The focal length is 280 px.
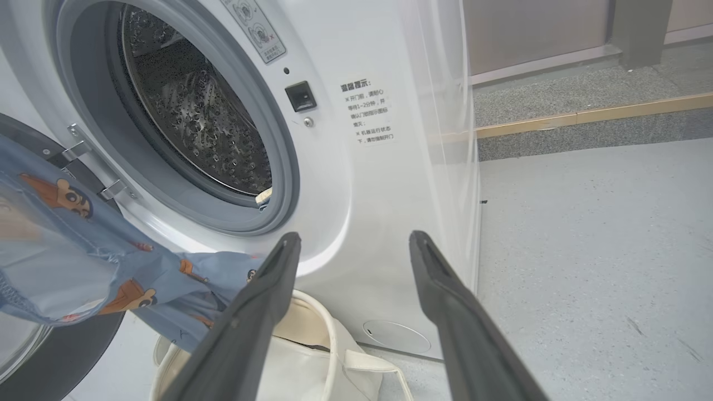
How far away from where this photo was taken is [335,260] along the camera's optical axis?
352 mm

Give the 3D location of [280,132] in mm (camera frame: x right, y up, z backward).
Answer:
(-73, 66, -268)

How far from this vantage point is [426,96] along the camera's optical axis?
208 millimetres

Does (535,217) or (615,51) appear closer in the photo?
(535,217)

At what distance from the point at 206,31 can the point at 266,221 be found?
0.783 ft

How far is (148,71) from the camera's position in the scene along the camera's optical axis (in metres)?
0.452

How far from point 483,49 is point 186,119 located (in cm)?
98.5

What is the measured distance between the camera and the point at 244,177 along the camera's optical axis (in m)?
0.508

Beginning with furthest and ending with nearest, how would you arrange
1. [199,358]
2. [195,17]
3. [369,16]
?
1. [195,17]
2. [369,16]
3. [199,358]

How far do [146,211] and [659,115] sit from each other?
1.204 m

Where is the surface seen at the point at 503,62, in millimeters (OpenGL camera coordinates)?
(545, 503, -981)

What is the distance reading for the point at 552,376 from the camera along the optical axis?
0.415 metres

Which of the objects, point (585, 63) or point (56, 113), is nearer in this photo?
point (56, 113)

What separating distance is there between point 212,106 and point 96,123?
0.254 m

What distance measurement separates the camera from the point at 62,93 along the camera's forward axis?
35.2cm

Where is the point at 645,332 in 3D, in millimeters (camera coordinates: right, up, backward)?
(475, -217, -419)

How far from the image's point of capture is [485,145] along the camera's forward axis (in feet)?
2.758

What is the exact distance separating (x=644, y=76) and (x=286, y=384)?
1211 millimetres

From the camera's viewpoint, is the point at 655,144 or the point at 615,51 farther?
the point at 615,51

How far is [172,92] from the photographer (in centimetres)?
51.8

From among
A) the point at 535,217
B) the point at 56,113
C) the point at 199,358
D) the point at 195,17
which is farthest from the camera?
the point at 535,217

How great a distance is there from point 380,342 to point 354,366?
6.41 inches

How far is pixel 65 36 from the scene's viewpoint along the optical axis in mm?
283
